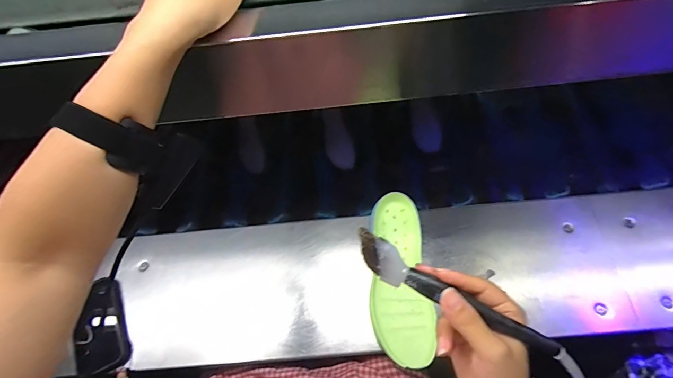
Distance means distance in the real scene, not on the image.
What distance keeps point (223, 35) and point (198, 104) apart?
1.299 feet

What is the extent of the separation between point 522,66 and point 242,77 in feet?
1.972

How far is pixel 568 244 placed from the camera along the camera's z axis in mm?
626

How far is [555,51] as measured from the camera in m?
0.747

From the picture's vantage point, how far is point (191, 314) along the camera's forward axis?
2.364ft

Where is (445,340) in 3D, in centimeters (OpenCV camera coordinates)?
(8.6, 11.9, 27.8)

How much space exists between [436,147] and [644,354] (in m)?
0.569

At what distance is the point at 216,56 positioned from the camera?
0.651 meters

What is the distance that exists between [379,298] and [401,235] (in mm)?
118

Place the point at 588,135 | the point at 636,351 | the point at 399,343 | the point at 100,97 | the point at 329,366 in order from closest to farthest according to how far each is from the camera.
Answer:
the point at 100,97, the point at 399,343, the point at 329,366, the point at 636,351, the point at 588,135

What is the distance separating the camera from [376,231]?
63.3cm

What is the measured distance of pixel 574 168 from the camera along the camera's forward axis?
838 mm

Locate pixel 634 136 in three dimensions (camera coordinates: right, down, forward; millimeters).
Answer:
(696, -122, 814)

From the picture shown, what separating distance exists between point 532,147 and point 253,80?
0.661 metres

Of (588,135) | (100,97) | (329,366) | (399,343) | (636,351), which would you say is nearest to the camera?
(100,97)

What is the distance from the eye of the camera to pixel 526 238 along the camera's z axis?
638mm

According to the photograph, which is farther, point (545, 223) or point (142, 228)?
point (142, 228)

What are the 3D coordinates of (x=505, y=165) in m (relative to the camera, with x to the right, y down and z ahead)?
(0.411, -0.057, 0.855)

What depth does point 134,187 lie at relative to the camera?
0.290 metres

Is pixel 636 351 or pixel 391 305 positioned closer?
pixel 391 305

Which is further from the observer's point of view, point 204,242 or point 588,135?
point 588,135

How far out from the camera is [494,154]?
0.855 meters

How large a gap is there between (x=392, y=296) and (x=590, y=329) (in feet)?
1.033
